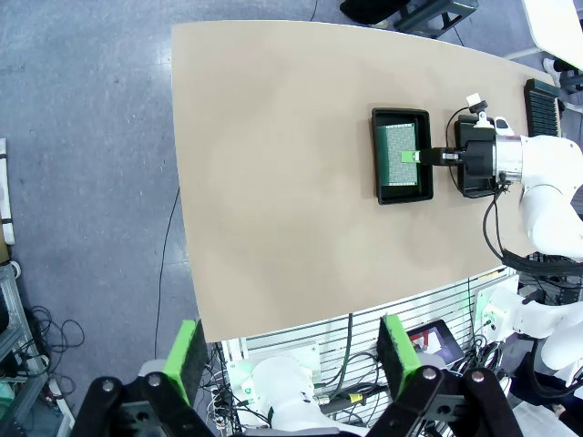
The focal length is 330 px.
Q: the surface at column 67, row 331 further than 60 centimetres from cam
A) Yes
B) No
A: A) Yes
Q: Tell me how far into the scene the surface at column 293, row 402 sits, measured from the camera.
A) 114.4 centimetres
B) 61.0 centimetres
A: B) 61.0 centimetres
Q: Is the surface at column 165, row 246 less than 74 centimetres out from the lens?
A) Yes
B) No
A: B) No
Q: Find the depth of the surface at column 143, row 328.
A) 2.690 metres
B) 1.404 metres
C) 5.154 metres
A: B) 1.404 metres
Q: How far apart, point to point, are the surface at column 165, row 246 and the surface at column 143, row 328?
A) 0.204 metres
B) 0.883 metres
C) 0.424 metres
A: C) 0.424 metres
